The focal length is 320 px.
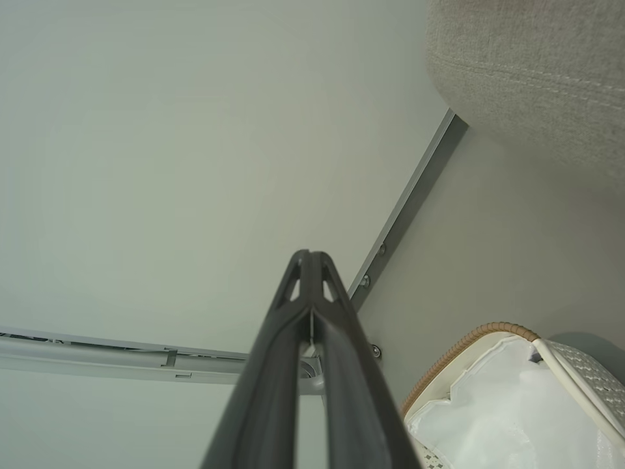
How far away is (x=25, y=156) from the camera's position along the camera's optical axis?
520mm

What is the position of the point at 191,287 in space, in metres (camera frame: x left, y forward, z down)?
(0.287, 0.747, 0.127)

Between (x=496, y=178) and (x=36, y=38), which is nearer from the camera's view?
(x=36, y=38)

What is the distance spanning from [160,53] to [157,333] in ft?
2.113

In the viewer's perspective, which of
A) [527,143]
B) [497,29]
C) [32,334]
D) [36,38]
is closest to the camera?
[497,29]

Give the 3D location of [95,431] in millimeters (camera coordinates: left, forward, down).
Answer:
(412, 574, 375)

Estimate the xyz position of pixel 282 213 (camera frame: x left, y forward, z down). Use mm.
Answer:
(65, 688, -44)

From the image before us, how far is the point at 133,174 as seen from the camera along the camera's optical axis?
0.582 metres

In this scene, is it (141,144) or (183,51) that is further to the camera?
(141,144)

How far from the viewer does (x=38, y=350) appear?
2.111ft

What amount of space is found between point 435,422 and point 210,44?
2.226ft

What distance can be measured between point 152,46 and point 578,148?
0.564 meters

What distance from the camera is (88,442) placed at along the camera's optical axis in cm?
55.5

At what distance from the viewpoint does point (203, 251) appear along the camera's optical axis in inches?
27.61

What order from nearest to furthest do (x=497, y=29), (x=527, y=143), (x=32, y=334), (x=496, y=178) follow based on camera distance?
(x=497, y=29) → (x=527, y=143) → (x=496, y=178) → (x=32, y=334)

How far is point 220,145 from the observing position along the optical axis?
589mm

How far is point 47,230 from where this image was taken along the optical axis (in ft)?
1.957

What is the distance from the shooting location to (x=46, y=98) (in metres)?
0.487

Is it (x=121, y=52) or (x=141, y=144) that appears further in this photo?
(x=141, y=144)

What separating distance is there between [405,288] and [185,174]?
543 mm

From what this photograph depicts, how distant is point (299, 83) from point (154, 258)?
0.473m

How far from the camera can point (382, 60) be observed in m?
0.561

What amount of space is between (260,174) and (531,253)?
1.594ft
